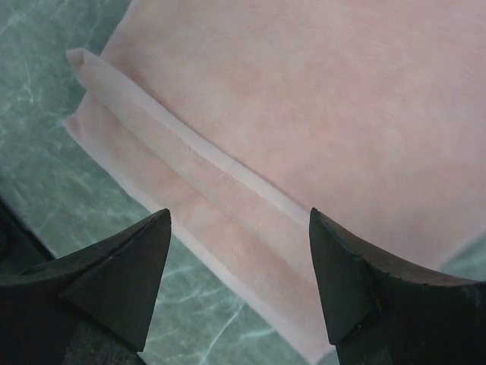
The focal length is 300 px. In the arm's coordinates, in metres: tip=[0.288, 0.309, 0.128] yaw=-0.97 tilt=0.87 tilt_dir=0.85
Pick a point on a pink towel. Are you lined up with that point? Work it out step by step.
Pink towel: pixel (238, 115)
Going straight down, the gripper lands at: (281, 197)
Error right in the picture ≈ -0.037 m
Error up in the picture ≈ 0.071 m
Picture right, in the arm's axes = (cos(yaw), sin(yaw)) = (cos(-0.97), sin(-0.97)) = (0.565, -0.825)
Picture up, in the arm's axes = (-sin(yaw), cos(yaw)) = (0.825, 0.565)
Move = error right · picture right + error up · picture up = -0.037 · (0.565, -0.825) + 0.071 · (0.825, 0.565) = (0.038, 0.071) m
New position = tip + move = (0.288, 0.309) + (0.038, 0.071) = (0.326, 0.380) m
Distance to move = √(0.038² + 0.071²) = 0.081 m
Lined up (within 0.02 m)? 0.081 ≥ 0.02, so no
